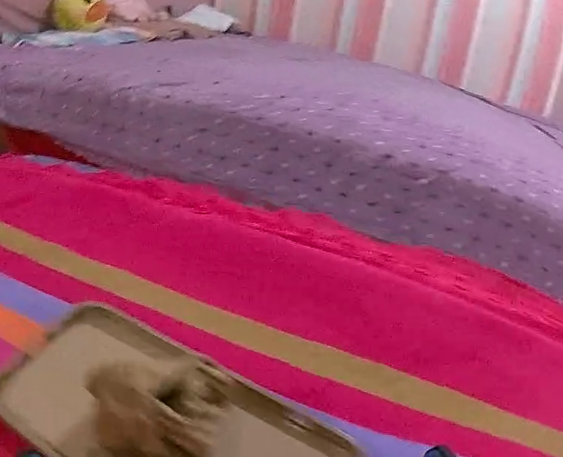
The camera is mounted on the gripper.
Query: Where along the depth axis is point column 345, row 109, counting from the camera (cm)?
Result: 94.0 cm.
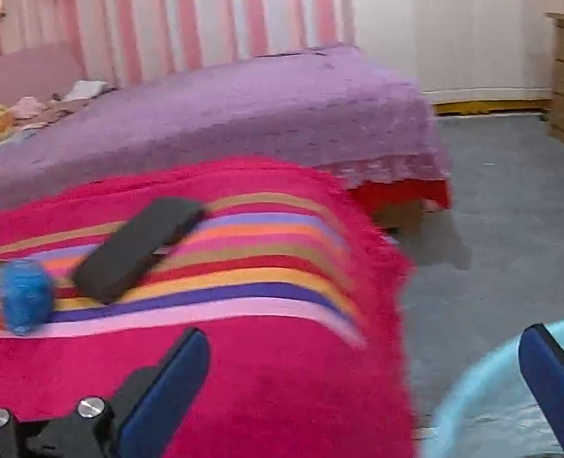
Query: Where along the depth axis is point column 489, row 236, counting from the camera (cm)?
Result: 112.0 cm.
